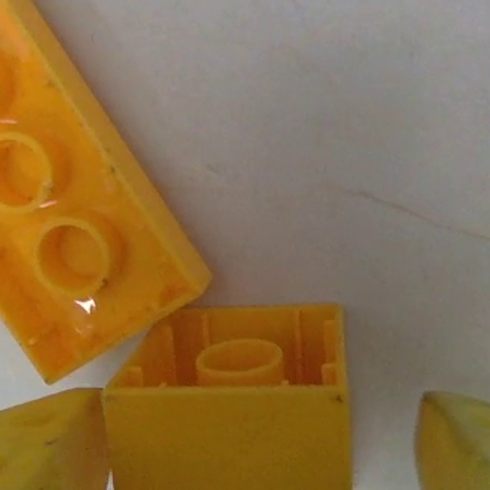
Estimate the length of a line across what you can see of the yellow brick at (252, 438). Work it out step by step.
Actual size ≈ 3.1 cm
Edge pixels: (110, 443), (349, 435)
Apparent size = √((349 − 110)² + (443 − 435)²) = 239 px
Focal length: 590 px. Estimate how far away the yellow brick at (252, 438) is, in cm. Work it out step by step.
Depth = focal length × actual size ÷ apparent size = 590 × 3.1 ÷ 239 = 7.7 cm
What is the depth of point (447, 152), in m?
0.096
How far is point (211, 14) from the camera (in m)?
0.097
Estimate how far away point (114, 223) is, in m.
0.094
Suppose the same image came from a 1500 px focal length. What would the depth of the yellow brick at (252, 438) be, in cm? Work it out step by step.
Depth = focal length × actual size ÷ apparent size = 1500 × 3.1 ÷ 239 = 19.5 cm
